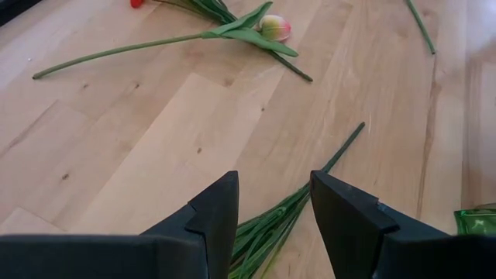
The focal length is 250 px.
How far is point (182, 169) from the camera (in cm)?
23.9
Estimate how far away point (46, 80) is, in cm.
25.6
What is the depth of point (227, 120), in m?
0.269
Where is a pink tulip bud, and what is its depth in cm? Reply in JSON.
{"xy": [274, 27], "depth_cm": 30.5}
